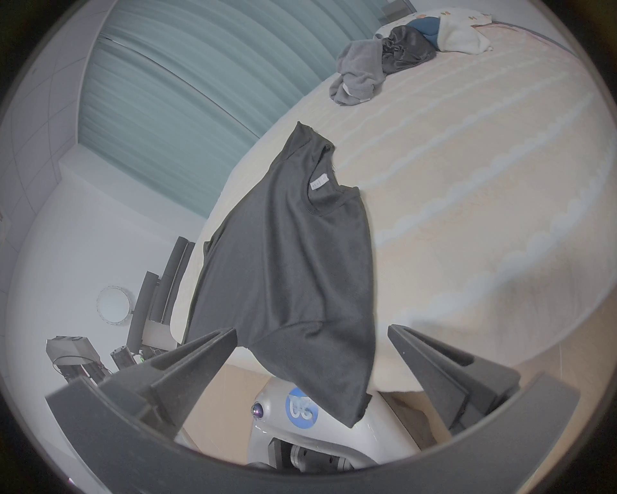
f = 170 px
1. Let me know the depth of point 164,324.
1.549 m
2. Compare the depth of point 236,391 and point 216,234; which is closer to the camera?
point 216,234
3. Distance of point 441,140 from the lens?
0.139 m
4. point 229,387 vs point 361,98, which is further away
point 229,387
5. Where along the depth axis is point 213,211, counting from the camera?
1.032 m
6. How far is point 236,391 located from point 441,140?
1.330 m
